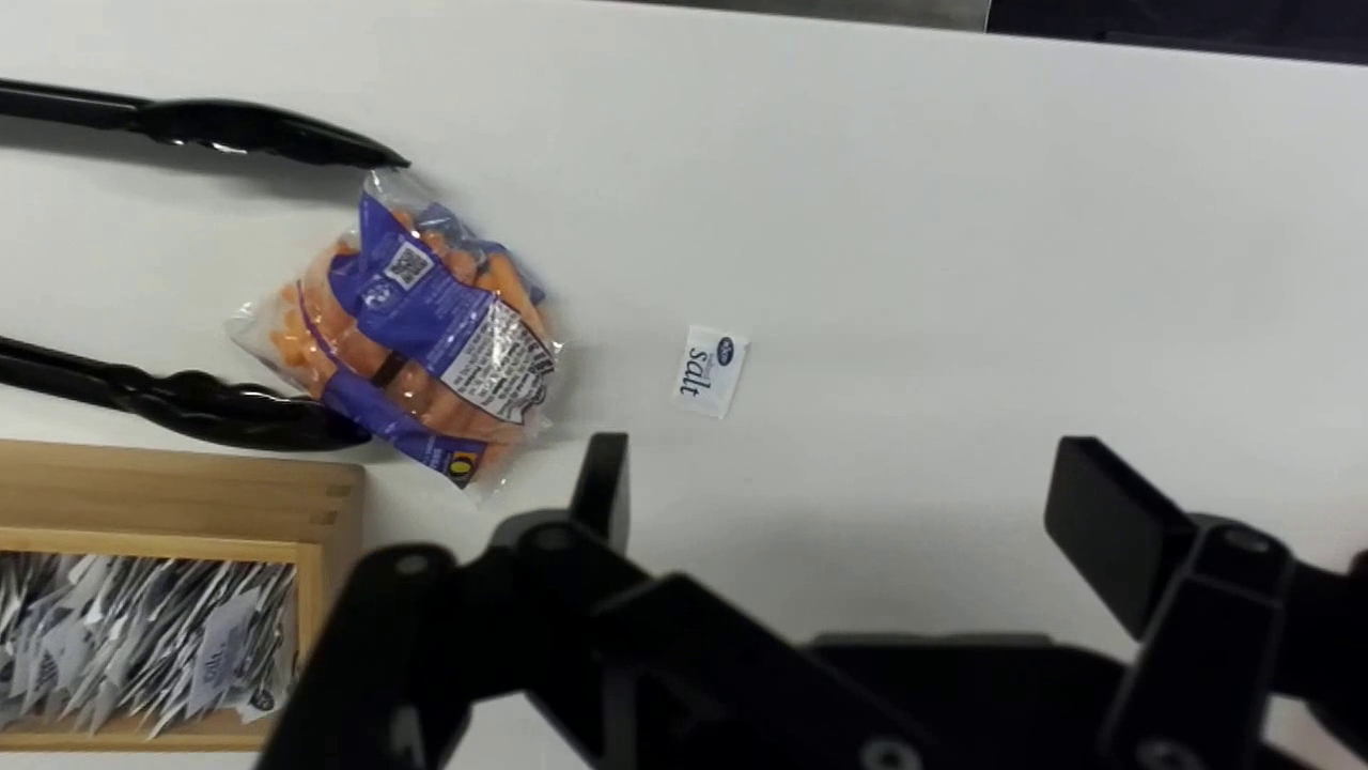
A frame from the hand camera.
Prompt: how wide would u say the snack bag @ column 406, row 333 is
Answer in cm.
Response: 9.7

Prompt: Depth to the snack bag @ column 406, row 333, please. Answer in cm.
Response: 26.5

